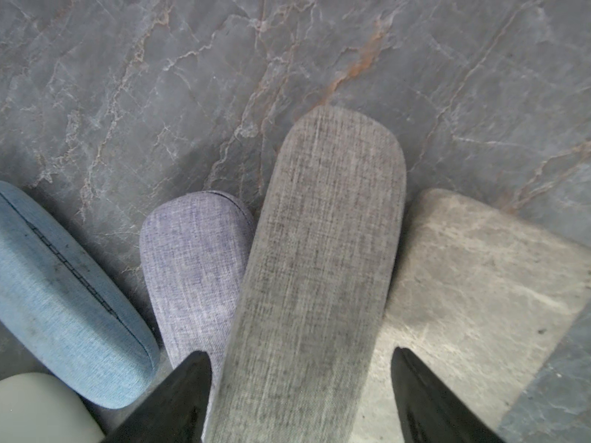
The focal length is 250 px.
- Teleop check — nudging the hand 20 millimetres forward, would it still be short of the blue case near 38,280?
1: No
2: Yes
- 2
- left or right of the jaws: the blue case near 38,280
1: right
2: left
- 2
